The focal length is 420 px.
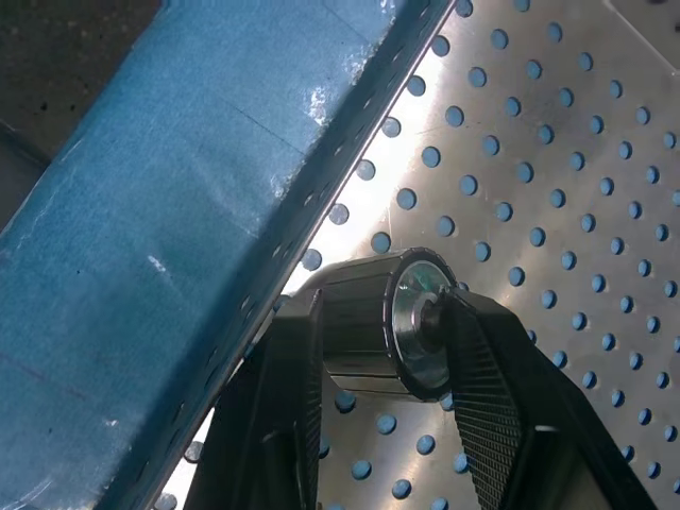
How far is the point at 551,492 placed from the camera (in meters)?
0.061

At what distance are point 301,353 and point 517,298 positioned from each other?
0.107m

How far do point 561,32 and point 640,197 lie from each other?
0.073 m

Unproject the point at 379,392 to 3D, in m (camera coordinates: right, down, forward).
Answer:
(0.011, 0.033, 0.101)

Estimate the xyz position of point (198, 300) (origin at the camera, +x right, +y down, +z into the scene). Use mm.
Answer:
(-35, 12, 108)

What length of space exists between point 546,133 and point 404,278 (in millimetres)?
100

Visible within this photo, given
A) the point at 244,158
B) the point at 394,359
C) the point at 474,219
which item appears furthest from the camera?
the point at 474,219

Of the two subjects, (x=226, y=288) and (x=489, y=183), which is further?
(x=489, y=183)

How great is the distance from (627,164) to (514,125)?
0.057 metres

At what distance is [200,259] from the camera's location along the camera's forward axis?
0.109 metres

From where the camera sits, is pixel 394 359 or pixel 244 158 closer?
pixel 394 359

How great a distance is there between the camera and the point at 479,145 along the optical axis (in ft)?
0.476

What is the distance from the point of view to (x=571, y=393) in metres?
0.065

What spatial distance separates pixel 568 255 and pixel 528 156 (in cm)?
4.1

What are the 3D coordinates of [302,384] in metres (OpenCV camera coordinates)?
(-0.005, 0.020, 0.065)

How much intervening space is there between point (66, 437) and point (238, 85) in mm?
96

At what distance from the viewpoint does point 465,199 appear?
0.470ft

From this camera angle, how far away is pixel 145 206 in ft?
0.342

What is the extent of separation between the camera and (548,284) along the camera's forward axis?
0.511 ft

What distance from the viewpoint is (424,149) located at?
13.8 centimetres

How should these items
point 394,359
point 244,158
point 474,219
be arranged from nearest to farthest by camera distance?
point 394,359
point 244,158
point 474,219

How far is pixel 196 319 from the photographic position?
10.7cm

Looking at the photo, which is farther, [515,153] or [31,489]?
[515,153]
